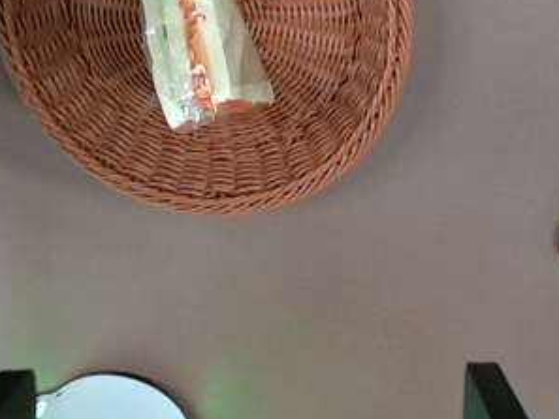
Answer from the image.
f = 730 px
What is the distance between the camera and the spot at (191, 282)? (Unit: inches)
Around 26.6 inches.
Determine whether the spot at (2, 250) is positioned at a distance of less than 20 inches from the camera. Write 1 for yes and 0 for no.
0
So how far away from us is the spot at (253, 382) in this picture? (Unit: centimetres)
Looks like 72.3 centimetres.
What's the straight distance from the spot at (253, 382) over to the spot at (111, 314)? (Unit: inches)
Roughly 5.8 inches in a straight line.
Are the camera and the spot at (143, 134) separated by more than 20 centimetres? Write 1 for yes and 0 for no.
1
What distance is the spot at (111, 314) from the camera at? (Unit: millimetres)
About 704 millimetres from the camera.
